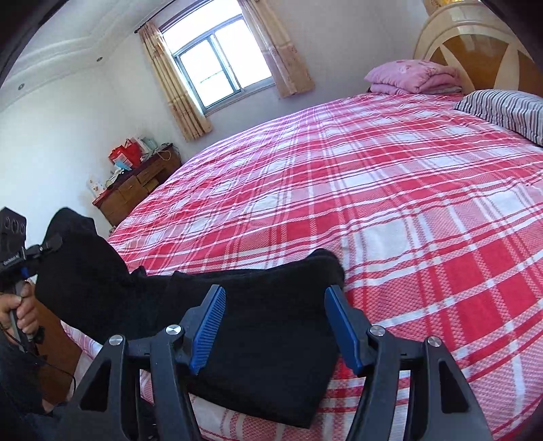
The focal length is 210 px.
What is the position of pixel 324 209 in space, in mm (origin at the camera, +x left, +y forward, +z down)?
(-69, 274, -32)

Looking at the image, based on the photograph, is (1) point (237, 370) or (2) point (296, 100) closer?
(1) point (237, 370)

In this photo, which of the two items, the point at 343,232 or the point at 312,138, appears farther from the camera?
the point at 312,138

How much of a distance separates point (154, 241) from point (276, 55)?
2044mm

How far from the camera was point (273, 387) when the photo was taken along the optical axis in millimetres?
105

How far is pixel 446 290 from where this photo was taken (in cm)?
10.9

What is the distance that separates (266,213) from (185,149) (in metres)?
2.60

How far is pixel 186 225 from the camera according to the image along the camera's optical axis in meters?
0.45

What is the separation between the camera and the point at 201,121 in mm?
2094

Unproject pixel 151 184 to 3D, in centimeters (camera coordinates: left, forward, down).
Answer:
(145.4, 214.1, -59.2)

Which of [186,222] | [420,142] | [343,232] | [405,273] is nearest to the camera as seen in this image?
[405,273]

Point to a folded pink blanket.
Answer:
(413, 78)

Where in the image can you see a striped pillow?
(505, 108)

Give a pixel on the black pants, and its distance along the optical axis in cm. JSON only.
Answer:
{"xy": [265, 325], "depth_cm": 14.9}

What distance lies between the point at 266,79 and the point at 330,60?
2.389 ft

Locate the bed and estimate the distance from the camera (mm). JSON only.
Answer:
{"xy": [390, 210], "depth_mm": 201}

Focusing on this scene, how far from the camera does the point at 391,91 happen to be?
81.1 cm

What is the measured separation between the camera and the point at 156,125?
7.310 ft

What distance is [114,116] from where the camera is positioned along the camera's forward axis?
196.0 cm

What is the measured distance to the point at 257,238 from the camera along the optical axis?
289 millimetres

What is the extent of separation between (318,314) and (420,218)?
0.456 feet
